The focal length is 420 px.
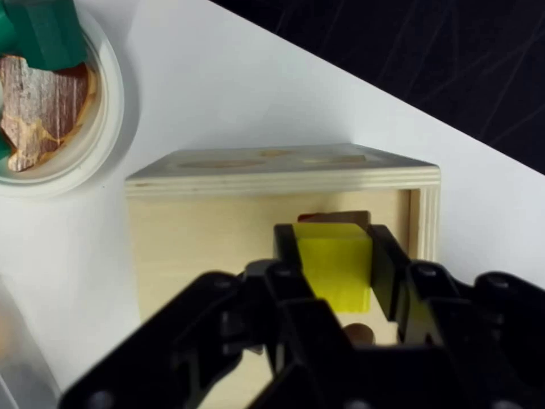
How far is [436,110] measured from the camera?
1058 millimetres

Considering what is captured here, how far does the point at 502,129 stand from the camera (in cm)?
108.0

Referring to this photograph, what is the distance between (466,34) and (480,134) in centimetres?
24.4

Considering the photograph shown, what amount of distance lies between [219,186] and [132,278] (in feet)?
0.64

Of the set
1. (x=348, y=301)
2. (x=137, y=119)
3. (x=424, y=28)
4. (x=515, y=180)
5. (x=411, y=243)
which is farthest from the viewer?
(x=424, y=28)

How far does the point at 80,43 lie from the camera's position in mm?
270

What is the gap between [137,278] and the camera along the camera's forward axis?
0.20 m

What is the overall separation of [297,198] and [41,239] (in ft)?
0.78

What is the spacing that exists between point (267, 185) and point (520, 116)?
1109 millimetres

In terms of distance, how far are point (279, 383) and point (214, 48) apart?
0.875ft

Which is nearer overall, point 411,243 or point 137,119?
point 411,243

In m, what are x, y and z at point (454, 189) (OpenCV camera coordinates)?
(0.145, -0.012, 0.339)

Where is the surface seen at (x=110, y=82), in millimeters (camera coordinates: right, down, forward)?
(-114, -85, 287)

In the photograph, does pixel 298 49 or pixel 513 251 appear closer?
pixel 298 49

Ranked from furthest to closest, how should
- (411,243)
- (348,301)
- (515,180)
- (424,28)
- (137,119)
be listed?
(424,28)
(515,180)
(137,119)
(411,243)
(348,301)

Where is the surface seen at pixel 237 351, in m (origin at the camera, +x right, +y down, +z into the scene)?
(-0.010, 0.043, 0.120)

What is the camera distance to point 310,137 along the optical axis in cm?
32.1

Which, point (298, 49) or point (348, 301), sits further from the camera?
point (298, 49)

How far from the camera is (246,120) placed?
1.033ft

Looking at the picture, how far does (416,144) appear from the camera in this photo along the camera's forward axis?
1.075 feet

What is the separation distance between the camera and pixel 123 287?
336 millimetres

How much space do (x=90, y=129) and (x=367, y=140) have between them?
207mm

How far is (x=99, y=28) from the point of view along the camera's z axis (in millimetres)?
281
